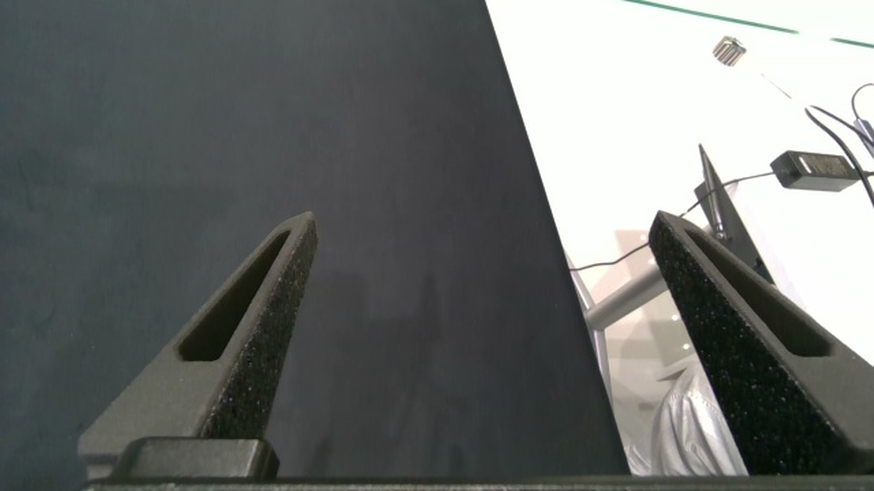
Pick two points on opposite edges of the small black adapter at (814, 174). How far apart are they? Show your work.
Real span: about 5.1 cm
Endpoints: (813, 188), (816, 154)
Apparent span = sqrt((816 - 813)^2 + (188 - 154)^2) = 34 px
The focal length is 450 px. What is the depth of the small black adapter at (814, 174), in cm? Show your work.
Depth = focal length * real span / apparent span = 450 * 5.1 / 34 = 67.5 cm
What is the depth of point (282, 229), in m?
0.11
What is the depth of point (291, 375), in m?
0.34
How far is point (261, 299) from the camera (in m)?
0.09
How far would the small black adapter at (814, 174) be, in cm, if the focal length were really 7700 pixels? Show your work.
Depth = focal length * real span / apparent span = 7700 * 5.1 / 34 = 1155.0 cm
